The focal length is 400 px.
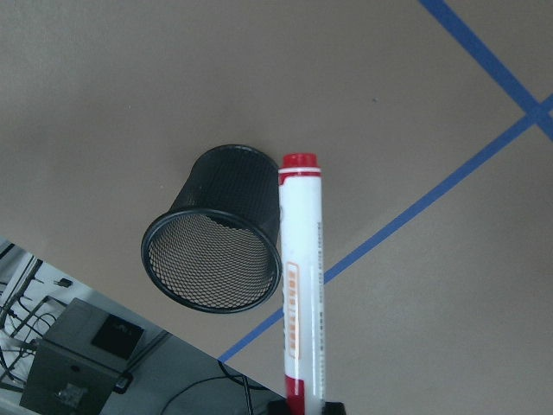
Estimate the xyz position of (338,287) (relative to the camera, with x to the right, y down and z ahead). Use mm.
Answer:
(60, 77, 393)

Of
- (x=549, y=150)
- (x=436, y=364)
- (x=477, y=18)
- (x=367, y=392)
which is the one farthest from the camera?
(x=367, y=392)

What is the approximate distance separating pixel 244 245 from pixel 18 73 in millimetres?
215

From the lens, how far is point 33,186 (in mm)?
359

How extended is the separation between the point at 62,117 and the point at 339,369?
38.4 cm

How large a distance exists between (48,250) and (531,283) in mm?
465

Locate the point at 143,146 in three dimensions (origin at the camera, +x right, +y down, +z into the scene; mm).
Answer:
(-109, -51, 326)

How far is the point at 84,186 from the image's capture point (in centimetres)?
35.4

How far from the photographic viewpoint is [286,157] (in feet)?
0.424

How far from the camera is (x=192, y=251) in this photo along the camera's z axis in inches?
11.81

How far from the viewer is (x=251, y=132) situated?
1.019 ft

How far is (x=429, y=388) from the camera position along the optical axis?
46.9 centimetres

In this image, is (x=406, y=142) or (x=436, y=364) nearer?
(x=406, y=142)

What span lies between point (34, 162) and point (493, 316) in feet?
1.474

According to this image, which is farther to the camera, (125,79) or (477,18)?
(125,79)

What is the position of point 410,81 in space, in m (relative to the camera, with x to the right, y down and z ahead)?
(0.094, -0.089, 0.279)

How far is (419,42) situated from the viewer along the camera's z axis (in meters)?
0.265

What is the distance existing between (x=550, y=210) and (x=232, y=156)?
0.259m

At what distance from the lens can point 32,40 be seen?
288 mm

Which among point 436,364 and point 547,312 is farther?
point 436,364

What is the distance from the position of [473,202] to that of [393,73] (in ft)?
0.420

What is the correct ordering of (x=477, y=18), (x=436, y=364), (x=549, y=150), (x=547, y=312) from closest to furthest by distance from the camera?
(x=477, y=18), (x=549, y=150), (x=547, y=312), (x=436, y=364)

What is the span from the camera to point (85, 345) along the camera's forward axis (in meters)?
1.267
